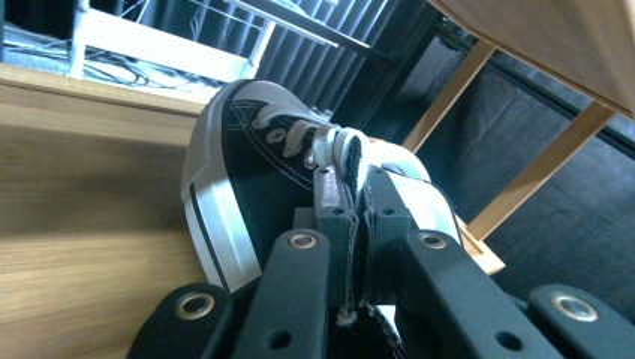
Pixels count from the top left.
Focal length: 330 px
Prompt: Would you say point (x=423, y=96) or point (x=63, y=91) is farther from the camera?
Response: point (x=423, y=96)

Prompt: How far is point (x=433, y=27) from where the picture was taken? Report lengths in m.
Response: approx. 1.377 m

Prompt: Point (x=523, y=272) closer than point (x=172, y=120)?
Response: no

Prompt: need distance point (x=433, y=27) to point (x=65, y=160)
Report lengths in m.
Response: approx. 1.499 m

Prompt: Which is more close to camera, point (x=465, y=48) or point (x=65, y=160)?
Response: point (x=65, y=160)

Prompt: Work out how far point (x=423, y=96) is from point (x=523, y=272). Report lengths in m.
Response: approx. 0.828 m

